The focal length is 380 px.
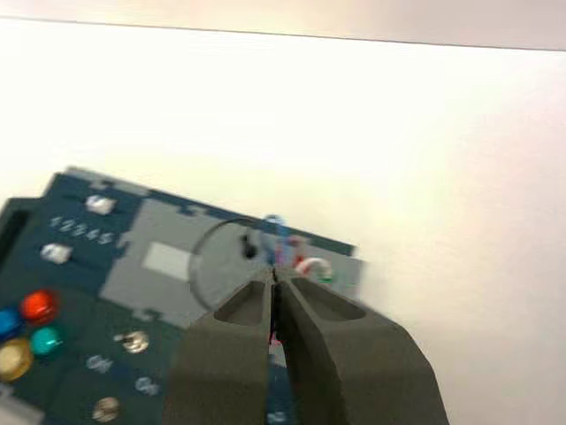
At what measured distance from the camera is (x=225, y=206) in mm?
437

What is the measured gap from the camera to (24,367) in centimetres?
29.6

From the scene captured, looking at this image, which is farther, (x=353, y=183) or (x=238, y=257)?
(x=353, y=183)

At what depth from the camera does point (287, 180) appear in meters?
0.44

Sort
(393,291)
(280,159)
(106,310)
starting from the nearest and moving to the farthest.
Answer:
(106,310), (393,291), (280,159)

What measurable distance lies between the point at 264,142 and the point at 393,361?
411 mm

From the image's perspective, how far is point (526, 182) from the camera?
42.2 centimetres

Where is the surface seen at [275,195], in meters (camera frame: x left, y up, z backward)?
(0.010, 0.020, -0.438)

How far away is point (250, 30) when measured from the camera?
54.1 cm

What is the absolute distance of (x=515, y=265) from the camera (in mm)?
392

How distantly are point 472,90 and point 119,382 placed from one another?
1.607ft

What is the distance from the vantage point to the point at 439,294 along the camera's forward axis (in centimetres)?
38.6

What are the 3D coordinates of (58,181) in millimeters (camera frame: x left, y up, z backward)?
(228, 32, -363)

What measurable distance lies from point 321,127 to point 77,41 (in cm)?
41.8

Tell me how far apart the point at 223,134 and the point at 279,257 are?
0.22 m

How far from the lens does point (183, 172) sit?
459 millimetres

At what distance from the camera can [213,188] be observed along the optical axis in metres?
0.45

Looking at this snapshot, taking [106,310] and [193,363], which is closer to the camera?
[193,363]

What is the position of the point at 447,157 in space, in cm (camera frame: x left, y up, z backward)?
(-18.4, 6.3, -44.0)

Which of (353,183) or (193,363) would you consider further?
(353,183)

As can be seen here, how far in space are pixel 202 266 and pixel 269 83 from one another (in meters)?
0.29

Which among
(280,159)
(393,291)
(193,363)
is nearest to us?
(193,363)

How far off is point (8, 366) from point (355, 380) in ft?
1.11
